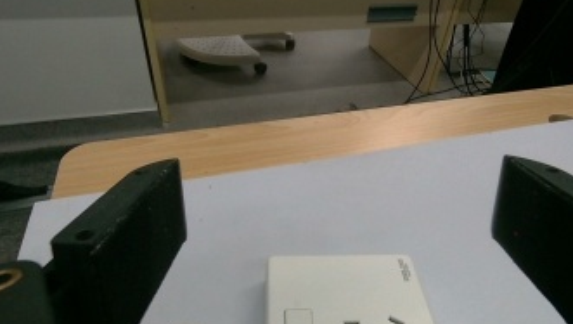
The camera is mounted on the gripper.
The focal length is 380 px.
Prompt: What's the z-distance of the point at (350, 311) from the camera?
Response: 195 mm

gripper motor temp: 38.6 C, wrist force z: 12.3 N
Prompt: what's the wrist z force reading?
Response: The wrist z force reads 12.3 N.

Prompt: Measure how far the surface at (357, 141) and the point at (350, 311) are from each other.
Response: 225 mm

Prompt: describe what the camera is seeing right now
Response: A table with a wooden edge and a white surface fills the foreground, with dark gripper jaws on both sides and a flat off-white plastic unit between them at the bottom. Behind it is another desk with loose cables on the right and a wheeled base on the floor.

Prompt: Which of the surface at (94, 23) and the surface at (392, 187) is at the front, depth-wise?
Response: The surface at (392, 187)

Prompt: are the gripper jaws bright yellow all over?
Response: No, they're black.

